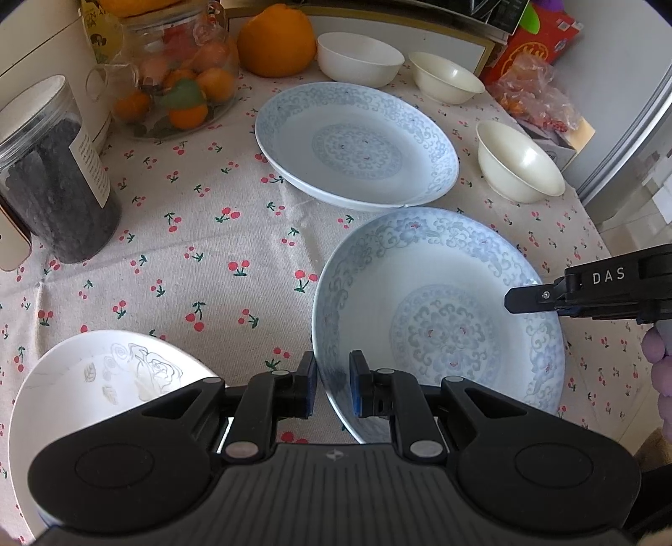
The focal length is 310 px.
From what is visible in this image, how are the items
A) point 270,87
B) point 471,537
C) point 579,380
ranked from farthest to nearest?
point 270,87 > point 579,380 > point 471,537

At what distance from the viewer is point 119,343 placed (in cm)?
12.3

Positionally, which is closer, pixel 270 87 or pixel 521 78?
pixel 270 87

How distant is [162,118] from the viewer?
201 millimetres

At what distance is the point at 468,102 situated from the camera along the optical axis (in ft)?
1.12

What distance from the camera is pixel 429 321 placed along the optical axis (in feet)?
0.59

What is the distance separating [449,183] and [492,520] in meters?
0.21

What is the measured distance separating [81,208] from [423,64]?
0.40 metres

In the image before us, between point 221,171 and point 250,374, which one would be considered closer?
point 250,374

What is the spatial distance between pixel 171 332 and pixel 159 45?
0.668ft

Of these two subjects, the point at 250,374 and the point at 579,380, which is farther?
the point at 579,380

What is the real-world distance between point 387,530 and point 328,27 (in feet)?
1.51

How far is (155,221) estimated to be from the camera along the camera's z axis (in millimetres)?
178

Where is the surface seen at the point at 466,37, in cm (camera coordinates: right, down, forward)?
(21.6, -40.5, 35.1)

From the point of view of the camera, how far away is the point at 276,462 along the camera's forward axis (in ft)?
0.18

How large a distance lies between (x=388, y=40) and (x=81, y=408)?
0.52m

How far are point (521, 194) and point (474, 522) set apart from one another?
10.71 inches

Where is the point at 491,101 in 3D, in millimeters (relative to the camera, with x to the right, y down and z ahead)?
(232, -271, 357)

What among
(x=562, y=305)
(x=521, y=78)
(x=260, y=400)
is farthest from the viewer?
(x=521, y=78)

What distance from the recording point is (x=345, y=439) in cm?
14.2

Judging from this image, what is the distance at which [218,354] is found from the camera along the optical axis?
0.15 m

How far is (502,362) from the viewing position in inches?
6.72

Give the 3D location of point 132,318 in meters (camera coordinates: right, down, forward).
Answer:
(-0.113, 0.018, 0.149)
